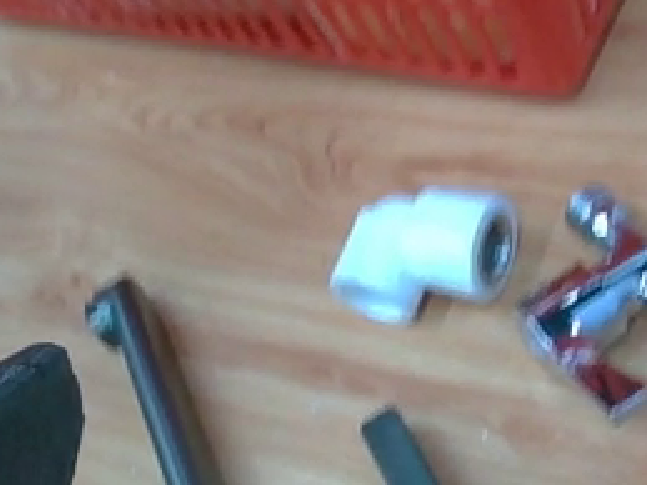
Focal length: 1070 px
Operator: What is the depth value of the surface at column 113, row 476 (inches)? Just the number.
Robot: 16.6
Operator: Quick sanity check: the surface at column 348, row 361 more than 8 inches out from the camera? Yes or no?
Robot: yes
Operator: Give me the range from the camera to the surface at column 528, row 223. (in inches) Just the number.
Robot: 16.0
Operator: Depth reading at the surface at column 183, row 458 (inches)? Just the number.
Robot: 15.2
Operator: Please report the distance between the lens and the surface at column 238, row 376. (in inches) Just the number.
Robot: 16.7
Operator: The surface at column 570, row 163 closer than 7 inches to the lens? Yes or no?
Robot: no
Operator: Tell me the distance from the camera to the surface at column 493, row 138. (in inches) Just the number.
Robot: 17.2
